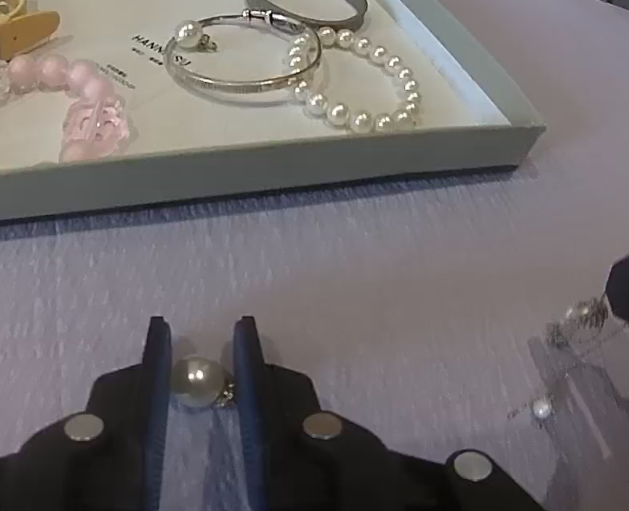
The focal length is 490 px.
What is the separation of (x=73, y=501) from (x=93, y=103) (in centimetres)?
14.9

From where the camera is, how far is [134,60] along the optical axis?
0.193 metres

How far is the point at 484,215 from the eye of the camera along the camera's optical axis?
0.185 metres

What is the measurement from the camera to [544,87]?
0.262 meters

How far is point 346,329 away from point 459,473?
0.244 feet

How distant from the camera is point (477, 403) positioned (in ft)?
0.458

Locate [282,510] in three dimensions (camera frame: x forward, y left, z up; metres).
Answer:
(0.070, 0.003, -0.040)

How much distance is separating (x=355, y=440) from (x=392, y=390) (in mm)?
59

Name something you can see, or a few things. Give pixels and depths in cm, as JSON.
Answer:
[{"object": "pearl earring", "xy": [193, 384], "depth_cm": 11.7}]

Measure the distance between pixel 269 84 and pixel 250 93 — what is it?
0.044 feet

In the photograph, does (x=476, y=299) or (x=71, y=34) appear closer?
(x=476, y=299)

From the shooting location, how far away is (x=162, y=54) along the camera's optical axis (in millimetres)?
199

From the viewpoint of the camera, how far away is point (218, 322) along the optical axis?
0.444 ft

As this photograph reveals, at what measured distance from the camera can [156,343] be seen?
10.6 cm

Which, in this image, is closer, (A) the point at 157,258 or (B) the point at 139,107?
(A) the point at 157,258

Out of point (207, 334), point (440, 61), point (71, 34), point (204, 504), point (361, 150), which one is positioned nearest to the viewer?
point (204, 504)

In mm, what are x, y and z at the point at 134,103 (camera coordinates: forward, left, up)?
(176, 69, 59)

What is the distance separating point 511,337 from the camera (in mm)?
155
